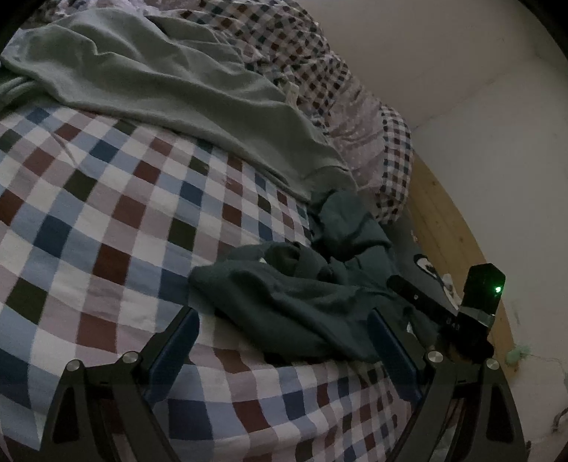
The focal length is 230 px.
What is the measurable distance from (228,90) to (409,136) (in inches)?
26.35

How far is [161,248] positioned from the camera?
0.16m

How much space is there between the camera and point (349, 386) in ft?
0.73

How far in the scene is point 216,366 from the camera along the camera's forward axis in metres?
0.13

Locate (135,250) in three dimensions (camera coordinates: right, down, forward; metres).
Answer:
(-0.106, 0.012, 0.138)

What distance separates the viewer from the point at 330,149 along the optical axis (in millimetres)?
461

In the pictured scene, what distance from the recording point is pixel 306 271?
0.799 feet

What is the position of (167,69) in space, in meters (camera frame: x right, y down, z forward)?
(-0.166, -0.239, 0.238)

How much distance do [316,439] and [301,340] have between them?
0.322 ft

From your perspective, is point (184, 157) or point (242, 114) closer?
point (184, 157)

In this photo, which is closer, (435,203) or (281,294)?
(281,294)

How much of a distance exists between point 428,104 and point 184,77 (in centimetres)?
149.8

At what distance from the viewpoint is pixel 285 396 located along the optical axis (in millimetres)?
149

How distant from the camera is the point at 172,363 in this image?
0.247 ft

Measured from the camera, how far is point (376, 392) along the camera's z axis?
255 millimetres

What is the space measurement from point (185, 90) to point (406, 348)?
0.34m

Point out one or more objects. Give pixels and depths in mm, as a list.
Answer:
- wooden headboard (441, 220): 921 mm
- dark teal garment (285, 297): 193 mm
- checked bed cover (99, 212): 126 mm

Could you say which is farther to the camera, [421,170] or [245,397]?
[421,170]
